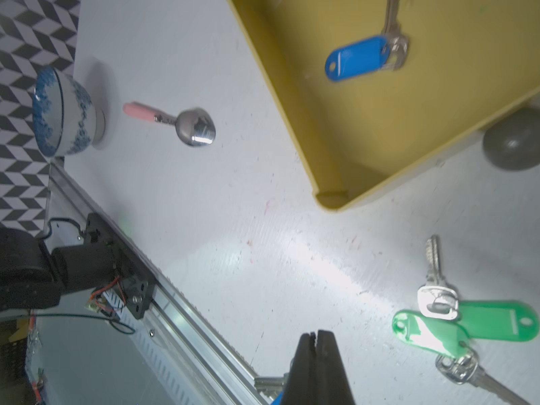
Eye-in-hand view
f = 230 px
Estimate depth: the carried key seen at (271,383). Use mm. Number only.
207

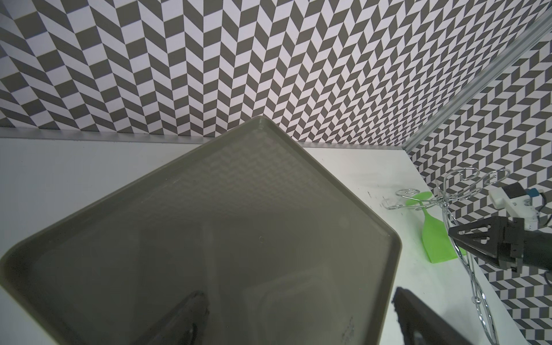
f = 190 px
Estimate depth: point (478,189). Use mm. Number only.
613

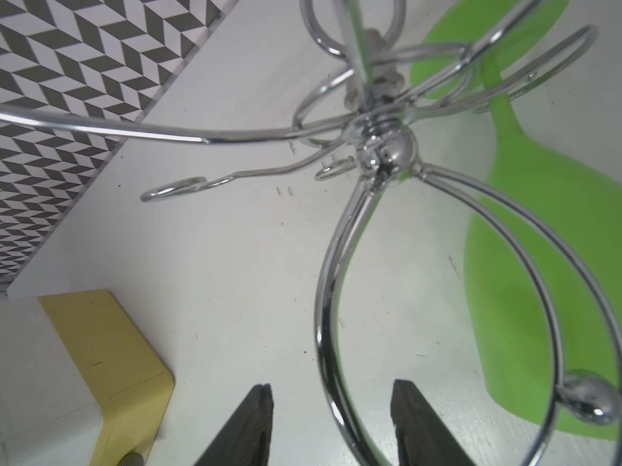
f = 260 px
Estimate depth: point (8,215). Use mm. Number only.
429

